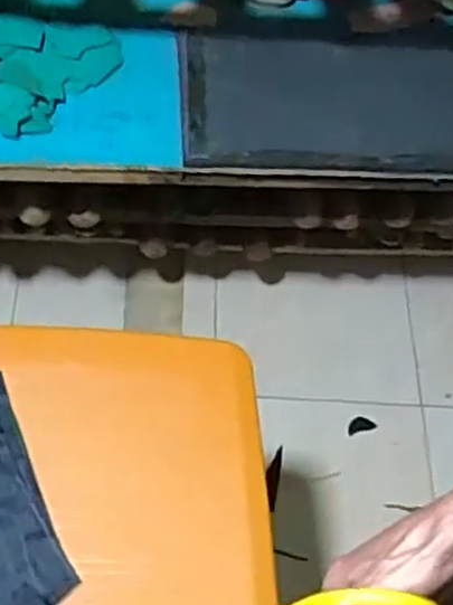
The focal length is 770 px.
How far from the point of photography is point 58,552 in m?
0.647

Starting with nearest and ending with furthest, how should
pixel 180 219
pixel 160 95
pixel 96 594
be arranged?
pixel 96 594 → pixel 160 95 → pixel 180 219

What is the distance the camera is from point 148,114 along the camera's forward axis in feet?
3.321

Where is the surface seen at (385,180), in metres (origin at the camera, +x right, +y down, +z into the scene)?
(0.215, -0.167, 1.054)

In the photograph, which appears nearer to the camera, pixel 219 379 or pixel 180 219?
pixel 219 379

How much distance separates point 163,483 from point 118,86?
1.926ft

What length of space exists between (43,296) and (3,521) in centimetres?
97.6

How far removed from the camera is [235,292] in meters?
1.620

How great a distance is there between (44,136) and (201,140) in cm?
20.5

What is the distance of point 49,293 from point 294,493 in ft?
2.060

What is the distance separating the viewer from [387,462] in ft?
4.924

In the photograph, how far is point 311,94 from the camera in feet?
3.493

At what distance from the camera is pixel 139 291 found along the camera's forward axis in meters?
1.634

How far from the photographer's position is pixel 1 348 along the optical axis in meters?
0.733

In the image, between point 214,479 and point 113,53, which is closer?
point 214,479

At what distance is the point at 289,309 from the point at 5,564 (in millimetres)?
1056

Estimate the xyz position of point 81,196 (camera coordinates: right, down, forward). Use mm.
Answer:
(-228, -166, 1195)

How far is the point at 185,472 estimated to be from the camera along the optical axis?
696mm

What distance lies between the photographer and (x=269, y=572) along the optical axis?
616 mm

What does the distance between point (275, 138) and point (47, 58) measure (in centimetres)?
33.1

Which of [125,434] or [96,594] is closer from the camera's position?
[96,594]

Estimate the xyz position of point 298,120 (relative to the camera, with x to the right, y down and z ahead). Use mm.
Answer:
(96, -247, 1038)

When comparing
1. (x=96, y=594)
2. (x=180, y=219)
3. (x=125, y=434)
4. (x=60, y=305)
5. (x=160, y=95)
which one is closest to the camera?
(x=96, y=594)
